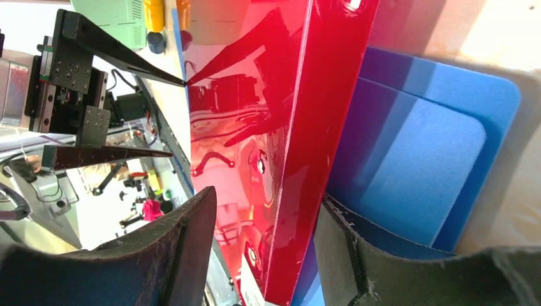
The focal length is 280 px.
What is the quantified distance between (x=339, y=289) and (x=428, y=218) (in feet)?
0.12

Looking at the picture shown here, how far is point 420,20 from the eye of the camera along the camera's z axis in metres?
0.08

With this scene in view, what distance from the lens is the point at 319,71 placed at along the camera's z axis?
3.38 inches

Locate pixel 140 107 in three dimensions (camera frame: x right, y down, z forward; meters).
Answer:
(-0.305, -0.112, 0.645)

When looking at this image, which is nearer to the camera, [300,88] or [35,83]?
[300,88]

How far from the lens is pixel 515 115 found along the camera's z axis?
0.07 m

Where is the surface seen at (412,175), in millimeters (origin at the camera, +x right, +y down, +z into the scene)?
(48, 7, 93)

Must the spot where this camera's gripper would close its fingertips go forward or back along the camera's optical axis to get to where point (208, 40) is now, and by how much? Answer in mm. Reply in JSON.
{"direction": "forward", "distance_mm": 72}

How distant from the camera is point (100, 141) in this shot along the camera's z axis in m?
0.31

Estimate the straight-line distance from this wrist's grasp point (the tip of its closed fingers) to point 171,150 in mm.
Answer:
471

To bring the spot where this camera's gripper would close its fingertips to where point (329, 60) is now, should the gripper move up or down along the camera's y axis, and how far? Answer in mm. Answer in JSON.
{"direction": "up", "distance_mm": 49}

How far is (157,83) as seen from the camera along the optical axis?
513 mm

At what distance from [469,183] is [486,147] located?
12 mm

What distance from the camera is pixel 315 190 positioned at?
11.2 centimetres

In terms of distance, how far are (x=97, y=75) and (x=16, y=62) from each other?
0.12 metres

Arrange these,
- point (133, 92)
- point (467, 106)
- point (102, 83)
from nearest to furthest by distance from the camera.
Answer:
point (467, 106), point (102, 83), point (133, 92)

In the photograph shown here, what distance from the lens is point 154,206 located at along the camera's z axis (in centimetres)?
301.9

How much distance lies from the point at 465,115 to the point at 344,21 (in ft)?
0.14

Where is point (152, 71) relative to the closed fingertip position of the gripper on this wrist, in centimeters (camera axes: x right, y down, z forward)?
(-12.0, -10.7, 13.7)

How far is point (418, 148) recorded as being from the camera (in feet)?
0.29

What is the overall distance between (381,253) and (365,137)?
0.05 metres

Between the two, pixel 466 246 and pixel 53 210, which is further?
pixel 53 210

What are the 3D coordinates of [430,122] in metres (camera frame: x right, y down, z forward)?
(0.048, -0.010, 0.082)

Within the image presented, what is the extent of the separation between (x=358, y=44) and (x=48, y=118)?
10.29 inches

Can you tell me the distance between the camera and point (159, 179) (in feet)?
3.41

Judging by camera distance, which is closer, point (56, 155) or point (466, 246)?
point (466, 246)

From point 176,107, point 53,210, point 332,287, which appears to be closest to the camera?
point 332,287
